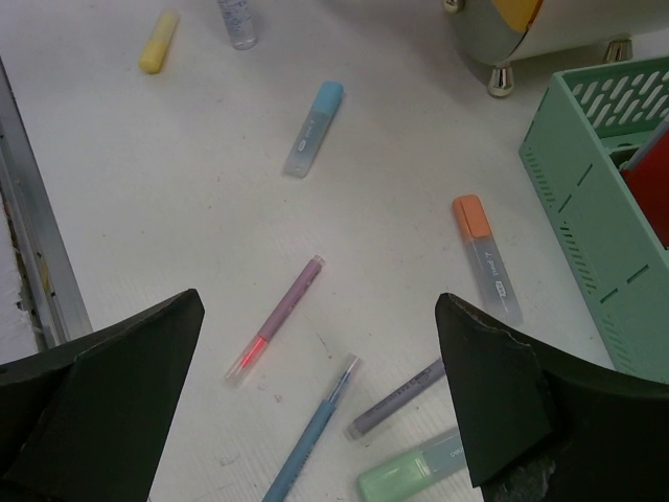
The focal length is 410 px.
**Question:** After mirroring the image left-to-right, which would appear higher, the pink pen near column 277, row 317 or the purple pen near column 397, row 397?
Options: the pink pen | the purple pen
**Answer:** the pink pen

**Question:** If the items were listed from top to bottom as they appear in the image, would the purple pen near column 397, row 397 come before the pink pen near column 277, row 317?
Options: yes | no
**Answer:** no

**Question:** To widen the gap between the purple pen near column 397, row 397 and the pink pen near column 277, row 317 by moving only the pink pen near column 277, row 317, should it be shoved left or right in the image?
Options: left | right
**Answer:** left

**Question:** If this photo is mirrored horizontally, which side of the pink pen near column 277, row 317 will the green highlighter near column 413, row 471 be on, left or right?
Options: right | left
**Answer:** left

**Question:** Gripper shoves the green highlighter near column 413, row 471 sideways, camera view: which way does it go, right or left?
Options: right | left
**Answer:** right

